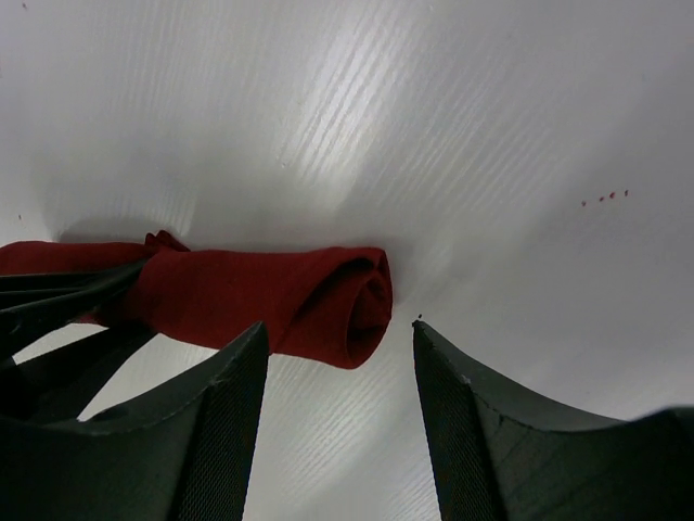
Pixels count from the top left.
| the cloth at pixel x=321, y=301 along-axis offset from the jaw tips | 14 mm. |
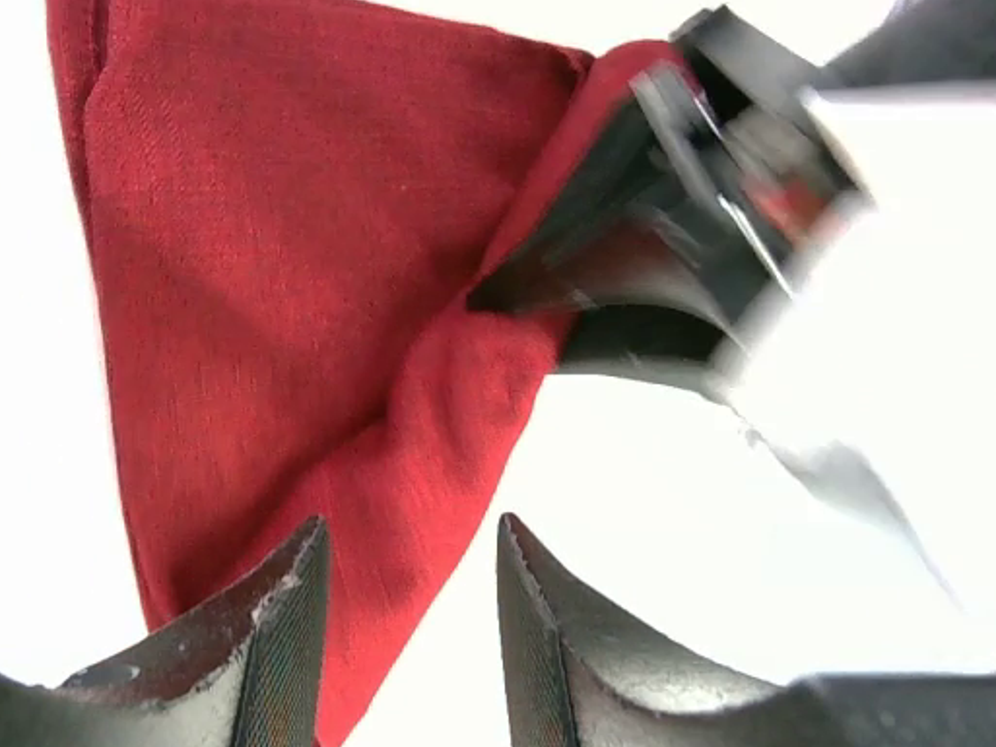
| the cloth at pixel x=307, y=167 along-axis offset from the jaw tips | 111 mm. |
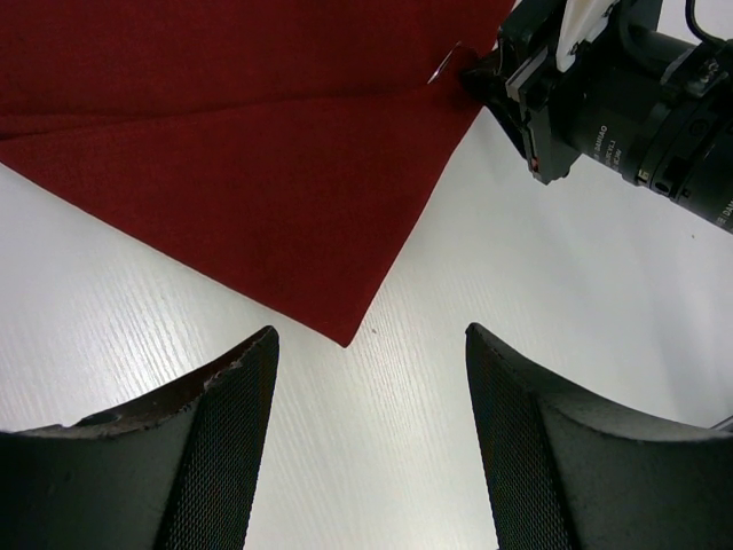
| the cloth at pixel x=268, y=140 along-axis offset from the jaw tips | 172 mm. |
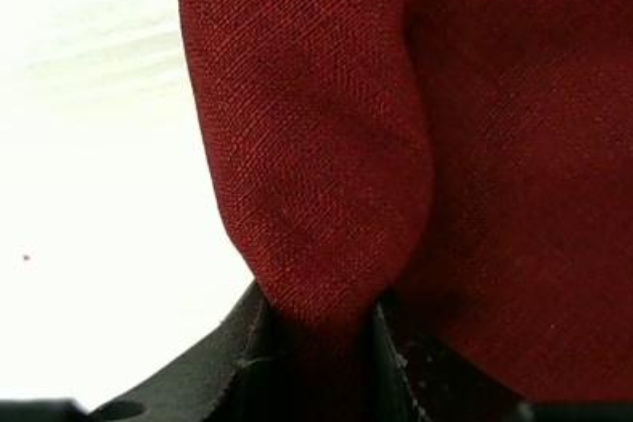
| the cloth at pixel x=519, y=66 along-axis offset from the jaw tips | 27 mm. |
